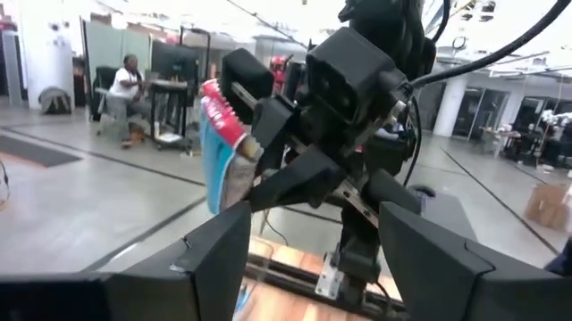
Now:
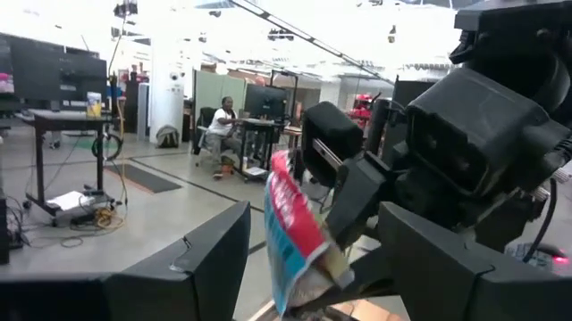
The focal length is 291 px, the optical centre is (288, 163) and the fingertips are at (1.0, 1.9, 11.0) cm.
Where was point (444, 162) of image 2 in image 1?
[333, 100]
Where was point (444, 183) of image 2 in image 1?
[333, 115]
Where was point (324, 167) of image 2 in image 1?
[242, 106]
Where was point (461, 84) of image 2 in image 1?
[344, 38]
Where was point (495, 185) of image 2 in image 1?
[365, 115]
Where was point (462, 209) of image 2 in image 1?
[346, 135]
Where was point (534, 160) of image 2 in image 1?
[387, 97]
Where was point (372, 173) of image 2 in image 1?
[281, 109]
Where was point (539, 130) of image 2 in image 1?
[389, 74]
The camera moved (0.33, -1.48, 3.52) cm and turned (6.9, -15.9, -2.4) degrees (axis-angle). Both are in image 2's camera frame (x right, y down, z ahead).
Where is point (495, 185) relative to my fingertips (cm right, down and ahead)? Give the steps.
In image 1: (365, 115)
Lens distortion: small, but the shift is too small to rely on once the turn is undone
Depth ≈ 13.7 cm
Right of the camera ≈ 9.9 cm
Down from the camera ≈ 1.1 cm
Offset = (right, down, depth) - fingertips = (9.9, 1.1, 13.7) - (1.0, 1.9, 11.0) = (8.9, -0.8, 2.7) cm
Is that point where the fingertips would close? no
